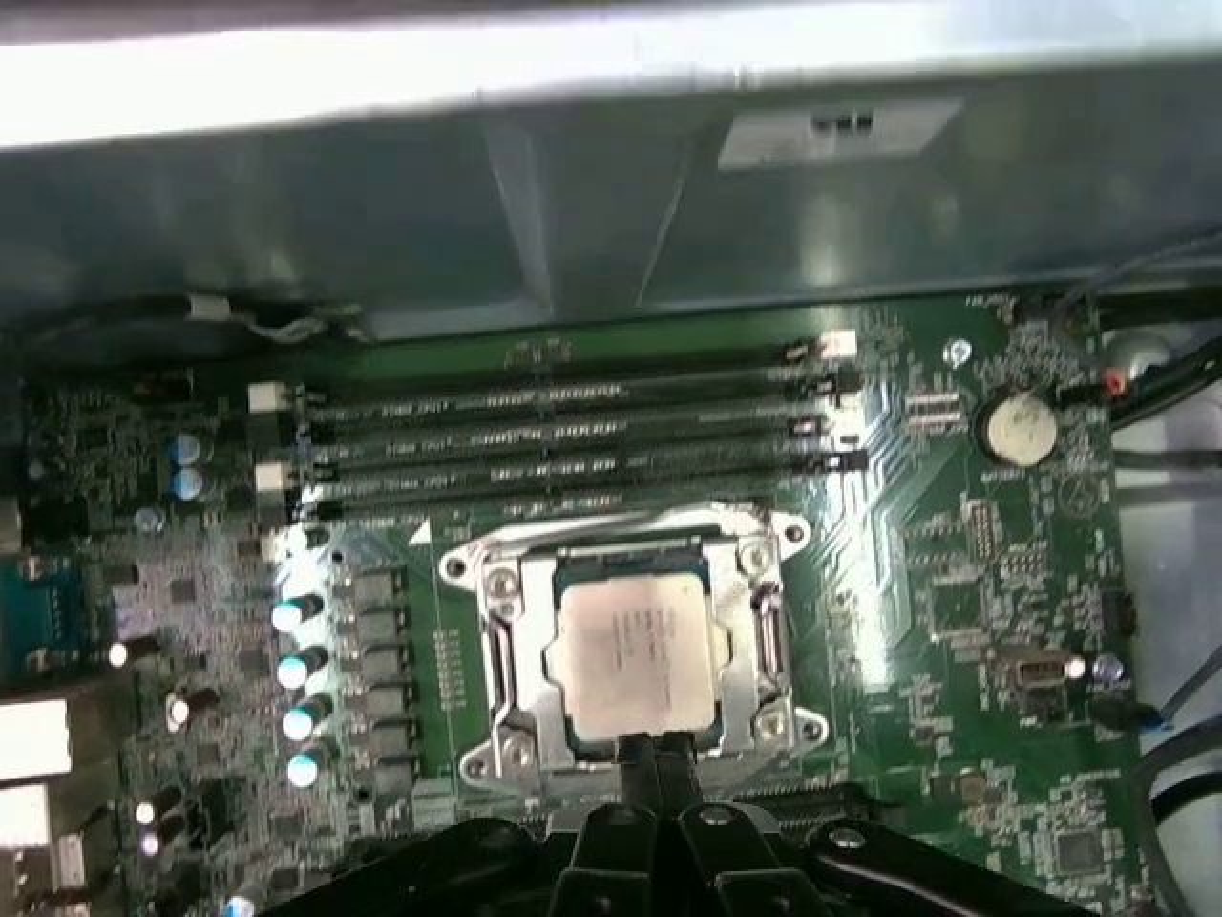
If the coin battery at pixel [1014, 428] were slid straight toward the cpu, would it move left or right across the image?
left
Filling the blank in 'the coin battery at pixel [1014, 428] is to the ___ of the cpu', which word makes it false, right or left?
left
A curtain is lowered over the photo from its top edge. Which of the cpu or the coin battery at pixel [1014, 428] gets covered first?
the coin battery
